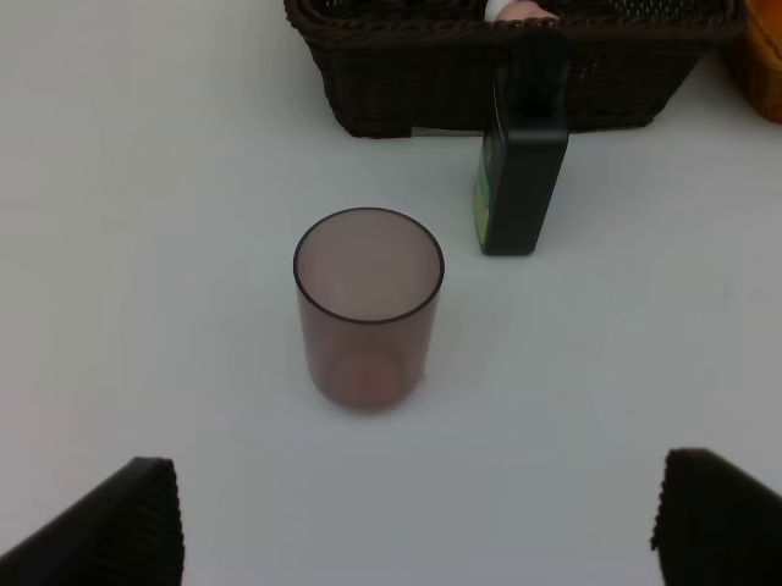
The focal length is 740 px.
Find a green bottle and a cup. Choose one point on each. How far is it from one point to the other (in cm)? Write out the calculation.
Green bottle: pixel (523, 170), depth: about 40.5 cm
Cup: pixel (368, 305), depth: about 41.1 cm
Difference in the image plane: about 11.3 cm
Depth difference = 41.1 - 40.5 = 0.6 cm
Distance = sqrt(difference in the image plane^2 + depth difference^2) = sqrt(11.3^2 + 0.6^2) = 11.3 cm
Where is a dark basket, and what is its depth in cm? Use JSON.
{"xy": [403, 73], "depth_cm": 48.1}
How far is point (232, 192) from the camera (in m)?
0.50
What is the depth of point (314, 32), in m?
0.46
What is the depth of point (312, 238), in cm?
35.8
